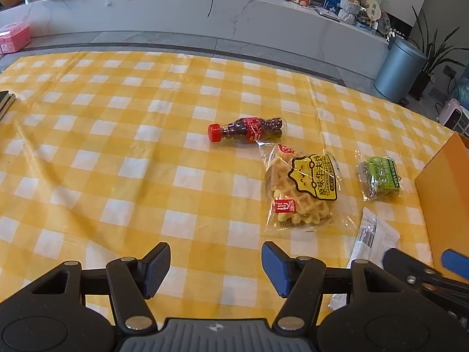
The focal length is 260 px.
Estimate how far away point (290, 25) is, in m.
1.301
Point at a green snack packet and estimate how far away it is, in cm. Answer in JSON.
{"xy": [379, 177], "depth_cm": 28.0}
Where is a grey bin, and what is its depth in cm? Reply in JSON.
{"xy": [397, 70], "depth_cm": 119.8}
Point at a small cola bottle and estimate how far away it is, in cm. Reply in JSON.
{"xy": [246, 129], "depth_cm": 30.2}
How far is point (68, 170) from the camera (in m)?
0.263
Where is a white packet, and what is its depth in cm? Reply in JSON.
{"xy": [373, 239], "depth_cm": 24.6}
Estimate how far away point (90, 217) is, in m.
0.236
